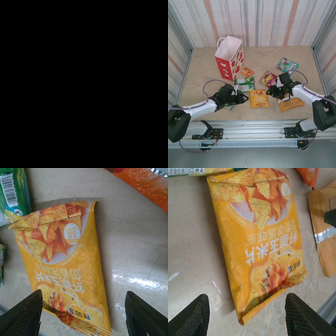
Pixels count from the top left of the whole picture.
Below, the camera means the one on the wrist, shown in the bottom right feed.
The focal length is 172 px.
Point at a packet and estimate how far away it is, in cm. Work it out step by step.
Location: (260, 239)
Edges: (246, 169), (274, 298)
Apparent span = sqrt((274 - 246)^2 + (298 - 169)^2) = 132 px
Real span: about 13.0 cm
Depth = focal length * real span / apparent span = 172 * 13.0 / 132 = 16.9 cm
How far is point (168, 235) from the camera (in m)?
0.13
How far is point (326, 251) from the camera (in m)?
0.30
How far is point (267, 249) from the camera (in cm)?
18.3
